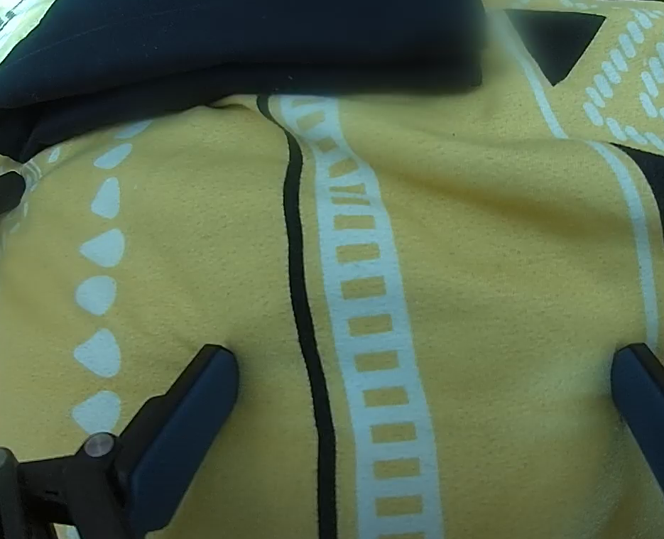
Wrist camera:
What is the depth separation between point (227, 373) and point (141, 267), the farther of the two? (Unit: cm) Leave out the unit.
Answer: 2.5
what depth is point (106, 257) at
(Unit: cm) Leave out the unit.
Answer: 13.3
Straight-line distance, point (94, 328) to point (663, 231)? (Unit: cm) Leave out the unit.
Answer: 16.6
Tell me which of point (663, 231) and point (151, 317) is more distant from the lens.
Answer: point (151, 317)
What is the depth value of point (94, 328)? (Unit: cm) Leave out the unit.
Answer: 12.4
Along the viewing direction, how far away is point (589, 97)? (Unit: cm) Leave out the unit.
Answer: 11.2
